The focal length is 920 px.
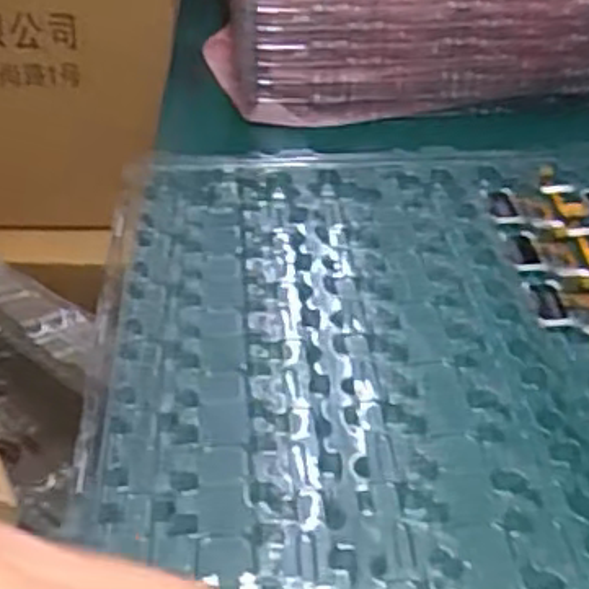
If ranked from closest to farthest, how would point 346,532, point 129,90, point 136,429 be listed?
point 346,532
point 136,429
point 129,90

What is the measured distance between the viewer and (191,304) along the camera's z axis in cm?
46.0

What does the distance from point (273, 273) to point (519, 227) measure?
0.145 meters

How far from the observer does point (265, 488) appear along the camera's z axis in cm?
36.1

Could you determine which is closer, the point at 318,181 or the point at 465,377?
the point at 465,377

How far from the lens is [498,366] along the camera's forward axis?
1.396 ft

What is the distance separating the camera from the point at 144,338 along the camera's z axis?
17.17 inches

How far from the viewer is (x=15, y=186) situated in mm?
812

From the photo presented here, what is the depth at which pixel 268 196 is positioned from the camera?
1.761ft

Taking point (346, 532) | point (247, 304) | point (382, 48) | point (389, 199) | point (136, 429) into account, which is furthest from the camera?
point (382, 48)

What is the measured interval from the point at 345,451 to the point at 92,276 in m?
0.492

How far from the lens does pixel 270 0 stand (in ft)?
1.916

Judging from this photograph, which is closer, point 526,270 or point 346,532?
point 346,532

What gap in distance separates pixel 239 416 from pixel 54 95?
18.36 inches

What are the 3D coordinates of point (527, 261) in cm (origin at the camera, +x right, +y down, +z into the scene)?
(12.5, -1.8, 49.0)

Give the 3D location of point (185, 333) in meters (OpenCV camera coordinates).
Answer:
(-0.052, 0.018, 0.440)

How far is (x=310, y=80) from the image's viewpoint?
617mm

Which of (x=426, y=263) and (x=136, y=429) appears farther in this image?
(x=426, y=263)

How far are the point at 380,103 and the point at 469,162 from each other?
0.100 metres

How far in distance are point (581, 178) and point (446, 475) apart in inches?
10.15

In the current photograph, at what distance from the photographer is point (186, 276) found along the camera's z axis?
0.475 metres

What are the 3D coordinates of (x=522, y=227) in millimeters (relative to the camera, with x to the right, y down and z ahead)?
(129, -38, 516)

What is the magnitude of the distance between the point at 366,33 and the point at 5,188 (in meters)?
0.375
